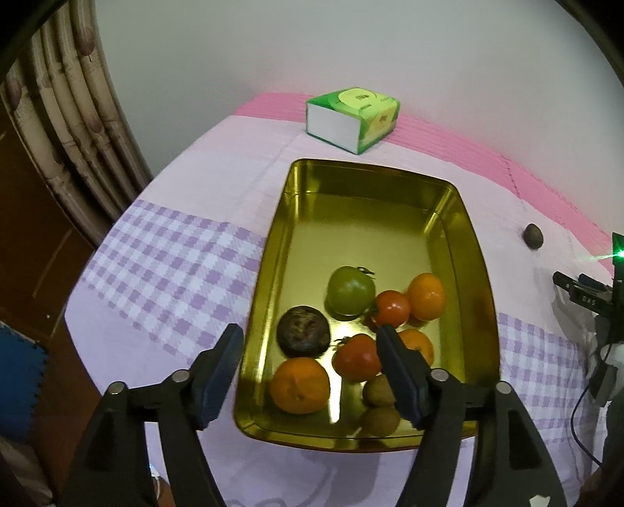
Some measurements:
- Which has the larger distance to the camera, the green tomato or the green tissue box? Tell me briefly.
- The more distant is the green tissue box.
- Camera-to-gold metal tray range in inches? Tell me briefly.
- It's about 9.5 inches away.
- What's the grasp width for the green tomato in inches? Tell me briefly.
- Best guess: 1.4 inches.
